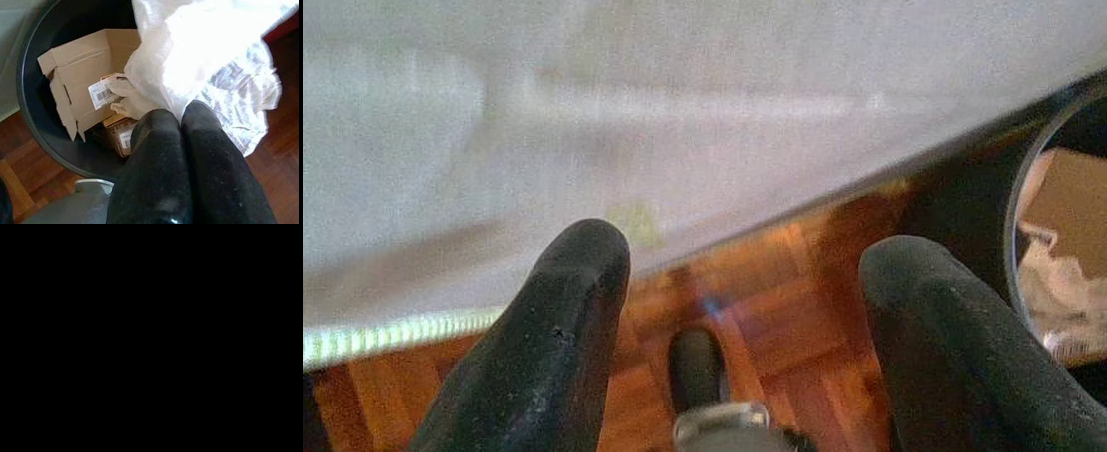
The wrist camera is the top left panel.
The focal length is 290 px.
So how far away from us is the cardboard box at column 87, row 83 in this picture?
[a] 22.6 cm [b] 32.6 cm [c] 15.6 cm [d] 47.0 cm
[d]
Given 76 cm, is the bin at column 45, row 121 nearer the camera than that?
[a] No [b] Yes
[b]
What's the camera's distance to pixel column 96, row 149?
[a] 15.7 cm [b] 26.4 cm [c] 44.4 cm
[c]
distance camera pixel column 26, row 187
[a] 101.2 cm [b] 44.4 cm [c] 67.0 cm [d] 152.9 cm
[c]
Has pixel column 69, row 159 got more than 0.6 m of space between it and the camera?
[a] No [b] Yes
[a]
